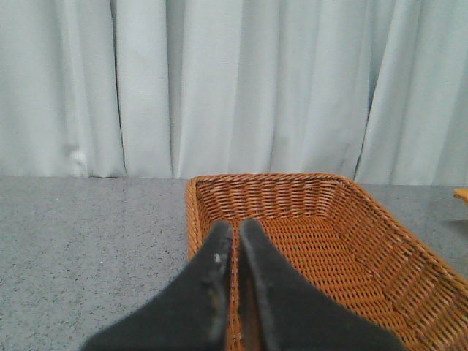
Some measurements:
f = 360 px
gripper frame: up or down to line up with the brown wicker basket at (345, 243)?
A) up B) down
B) down
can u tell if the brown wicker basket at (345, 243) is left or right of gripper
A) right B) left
A) right
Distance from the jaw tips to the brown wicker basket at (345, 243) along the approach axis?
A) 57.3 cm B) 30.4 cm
B) 30.4 cm
